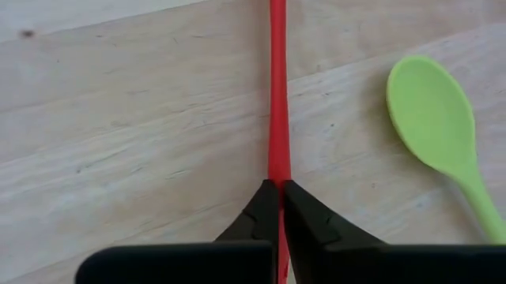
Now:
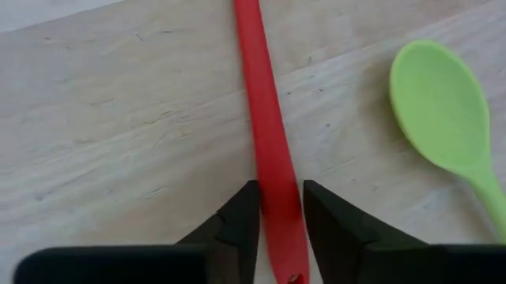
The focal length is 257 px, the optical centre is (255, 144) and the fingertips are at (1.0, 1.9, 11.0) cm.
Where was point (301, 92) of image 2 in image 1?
[309, 95]
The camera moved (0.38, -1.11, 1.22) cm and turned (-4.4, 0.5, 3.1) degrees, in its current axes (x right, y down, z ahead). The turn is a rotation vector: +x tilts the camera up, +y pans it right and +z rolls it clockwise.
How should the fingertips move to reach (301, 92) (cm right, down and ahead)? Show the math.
Same point in image 1: (309, 95)
Lens distortion: small
Without the rotation = (309, 95) rotated by (4.4, -0.5, -3.1) degrees = (304, 71)
Shift in y = 71 − 92 = -21 px
Pixels from centre = 71 − 144 = -73 px
Depth = (focal length × move down − pixels from centre × move ahead) ÷ shift = (257 × (-1.11) − (-73) × 1.22) ÷ (-21) = (-285.27 − (-89.06)) ÷ (-21) = -196.21 ÷ (-21) = 9.3 cm
Right of the camera = (x − centre x) × depth ÷ focal length = (301 − 255) × 9.3 ÷ 257 = 1.7 cm
Down from the camera = (y − centre y) × depth ÷ focal length = (92 − 144) × 9.3 ÷ 257 = -1.9 cm
Offset = (right, down, depth) − fingertips = (1.7, -1.9, 9.3) − (1.0, 1.9, 11.0) = (0.7, -3.8, -1.7) cm
If I closed now, would that point be between the fingertips? no
